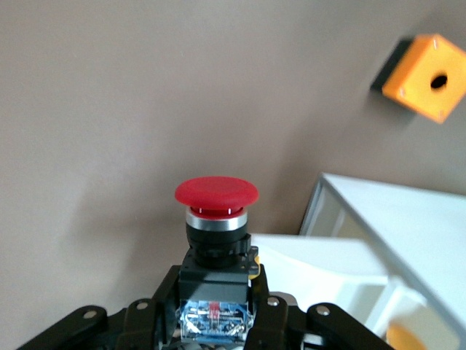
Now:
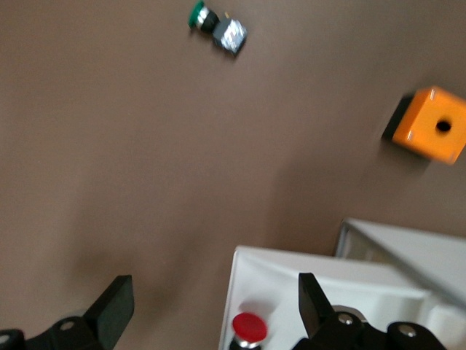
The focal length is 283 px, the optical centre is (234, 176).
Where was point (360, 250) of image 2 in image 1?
[333, 209]
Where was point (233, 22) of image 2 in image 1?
out of view
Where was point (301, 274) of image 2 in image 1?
on the gripper
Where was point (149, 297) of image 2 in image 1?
[122, 249]
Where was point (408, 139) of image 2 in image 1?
[400, 95]
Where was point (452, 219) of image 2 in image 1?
[426, 173]
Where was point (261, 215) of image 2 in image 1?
[235, 170]
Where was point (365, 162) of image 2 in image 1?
[349, 115]
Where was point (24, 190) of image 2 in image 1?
out of view
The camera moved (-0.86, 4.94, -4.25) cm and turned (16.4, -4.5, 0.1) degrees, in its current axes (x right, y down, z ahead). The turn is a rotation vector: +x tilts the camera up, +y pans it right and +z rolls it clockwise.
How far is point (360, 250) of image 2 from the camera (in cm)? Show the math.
Same point in image 1: (333, 209)
Lens distortion: small
Corrected for the turn = (333, 209) rotated by (-16.4, 4.5, -0.1) degrees = (368, 299)
Disparity in y = 299 - 250 = 49 px
Pixels from centre = 299 - 176 = 123 px
Depth = (focal length · move down - pixels from centre · move ahead) / disparity = (283 · 4.94 - 123 · (-4.25)) / 49 = (1398.02 - (-522.75)) / 49 = 1920.77 / 49 = 39.2 cm
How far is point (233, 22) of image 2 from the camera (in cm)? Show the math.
Same point in image 1: out of view, so can't triangulate
Depth ≈ 37.7 cm
